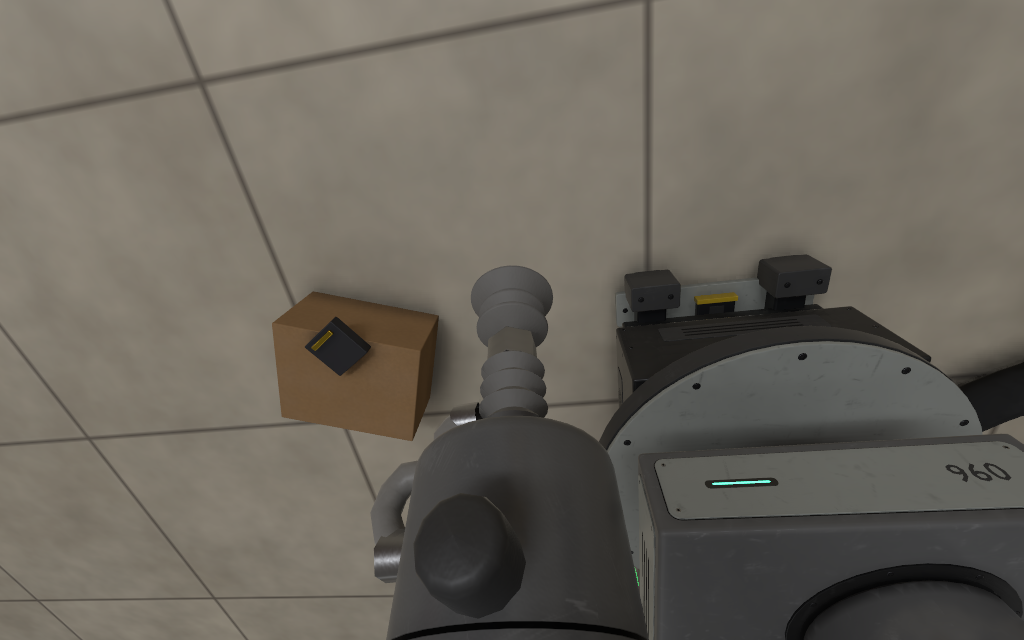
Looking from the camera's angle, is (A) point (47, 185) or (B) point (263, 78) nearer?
(B) point (263, 78)

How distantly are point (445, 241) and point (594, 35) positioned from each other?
13.32 inches

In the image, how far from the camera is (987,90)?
0.509 m

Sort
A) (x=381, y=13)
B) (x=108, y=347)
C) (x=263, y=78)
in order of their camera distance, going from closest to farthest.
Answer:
(x=381, y=13), (x=263, y=78), (x=108, y=347)

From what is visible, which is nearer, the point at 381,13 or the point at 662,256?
the point at 381,13

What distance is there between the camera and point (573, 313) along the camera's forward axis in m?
0.687

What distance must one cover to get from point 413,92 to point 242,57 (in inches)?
9.15

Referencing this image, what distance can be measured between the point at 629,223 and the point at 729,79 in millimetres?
212

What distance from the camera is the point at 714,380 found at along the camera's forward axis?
1.428 ft

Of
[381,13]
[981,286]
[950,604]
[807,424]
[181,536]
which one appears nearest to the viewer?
[950,604]

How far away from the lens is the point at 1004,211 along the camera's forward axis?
570 millimetres

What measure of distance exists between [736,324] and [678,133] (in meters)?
0.271

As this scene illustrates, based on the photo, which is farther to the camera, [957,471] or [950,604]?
[957,471]

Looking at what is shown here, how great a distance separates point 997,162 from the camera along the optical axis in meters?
0.544

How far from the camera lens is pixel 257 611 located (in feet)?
3.898

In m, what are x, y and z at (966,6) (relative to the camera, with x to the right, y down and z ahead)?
(0.526, -0.363, 0.475)

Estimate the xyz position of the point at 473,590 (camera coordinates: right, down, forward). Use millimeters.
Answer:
(-4, 30, 45)

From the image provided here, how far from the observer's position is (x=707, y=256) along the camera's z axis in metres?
0.628

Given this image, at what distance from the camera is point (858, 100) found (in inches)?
20.61

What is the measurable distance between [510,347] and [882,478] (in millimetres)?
360

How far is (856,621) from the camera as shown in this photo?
11.42 inches

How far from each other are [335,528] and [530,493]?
1129 mm

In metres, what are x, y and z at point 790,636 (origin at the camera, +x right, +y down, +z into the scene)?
(0.227, 0.258, 0.335)
